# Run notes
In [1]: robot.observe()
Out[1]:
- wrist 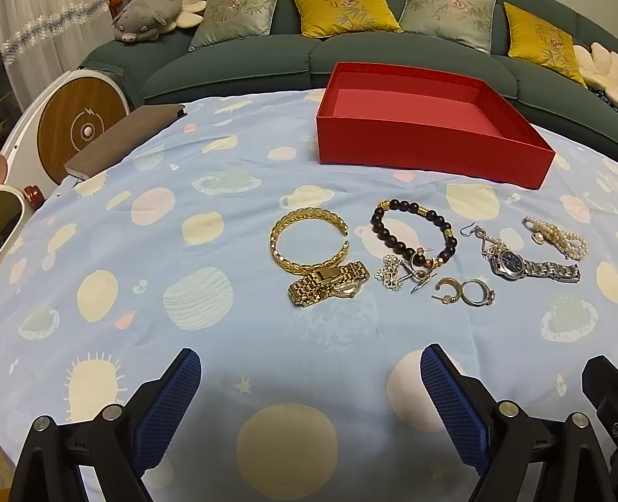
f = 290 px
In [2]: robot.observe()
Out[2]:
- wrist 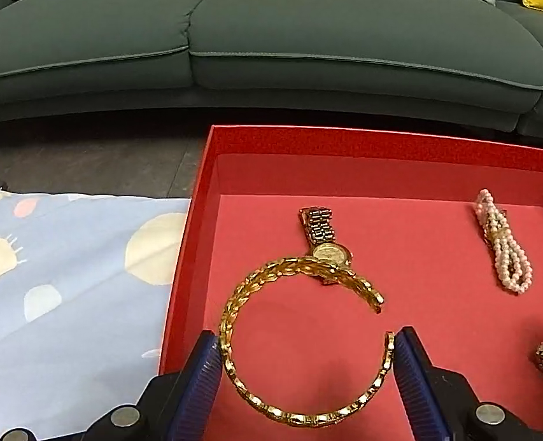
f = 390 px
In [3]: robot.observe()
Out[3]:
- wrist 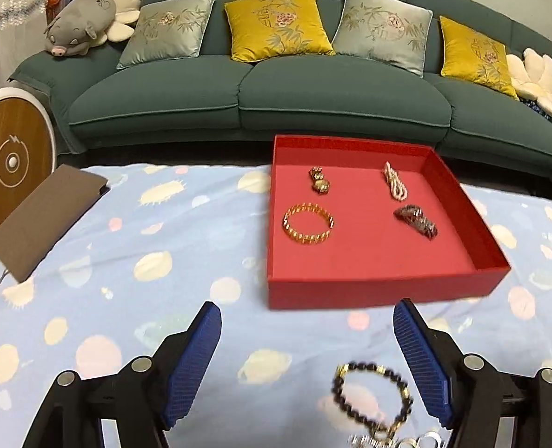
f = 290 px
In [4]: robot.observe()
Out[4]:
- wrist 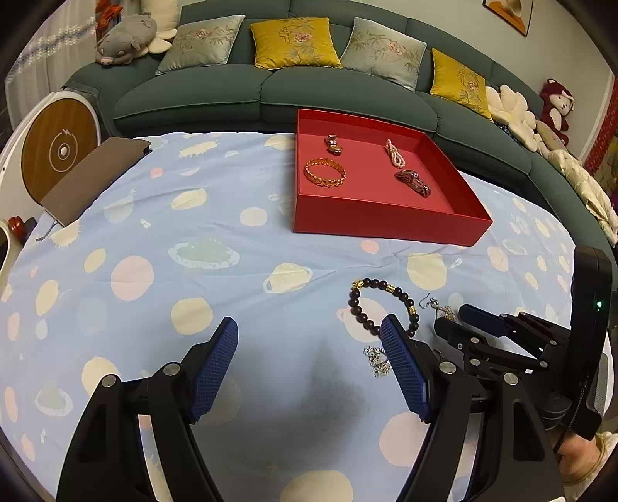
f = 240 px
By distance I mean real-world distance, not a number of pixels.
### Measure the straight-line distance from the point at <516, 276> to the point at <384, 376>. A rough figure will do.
That's roughly 27cm.

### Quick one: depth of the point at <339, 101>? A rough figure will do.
Estimated at 72cm.

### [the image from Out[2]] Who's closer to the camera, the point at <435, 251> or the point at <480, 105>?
The nearer one is the point at <435, 251>.

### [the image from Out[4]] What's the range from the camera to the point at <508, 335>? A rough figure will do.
Somewhere near 15cm.

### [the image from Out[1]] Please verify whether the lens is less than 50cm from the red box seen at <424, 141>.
yes

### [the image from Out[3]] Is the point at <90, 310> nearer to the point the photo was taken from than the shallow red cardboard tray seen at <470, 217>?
yes

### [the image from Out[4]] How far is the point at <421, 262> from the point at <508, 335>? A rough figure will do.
Looks like 12cm.

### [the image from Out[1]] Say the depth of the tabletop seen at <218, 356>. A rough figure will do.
The depth is 15cm.

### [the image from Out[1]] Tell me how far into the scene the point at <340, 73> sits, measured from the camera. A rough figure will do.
It's about 39cm away.

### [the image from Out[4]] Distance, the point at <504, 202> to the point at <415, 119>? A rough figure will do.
Looks like 57cm.

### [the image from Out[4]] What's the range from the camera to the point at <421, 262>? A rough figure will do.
I'd estimate 23cm.

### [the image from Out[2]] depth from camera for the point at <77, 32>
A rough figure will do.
It's roughly 64cm from the lens.

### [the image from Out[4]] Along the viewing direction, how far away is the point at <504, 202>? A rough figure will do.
Somewhere near 37cm.

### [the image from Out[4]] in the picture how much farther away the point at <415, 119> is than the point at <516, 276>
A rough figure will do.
About 50cm further away.

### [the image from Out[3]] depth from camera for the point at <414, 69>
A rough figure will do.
Its depth is about 100cm.

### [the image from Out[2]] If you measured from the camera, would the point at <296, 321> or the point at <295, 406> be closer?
The point at <295, 406>, by the look of it.

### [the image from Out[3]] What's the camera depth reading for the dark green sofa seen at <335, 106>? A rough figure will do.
About 80cm from the camera.

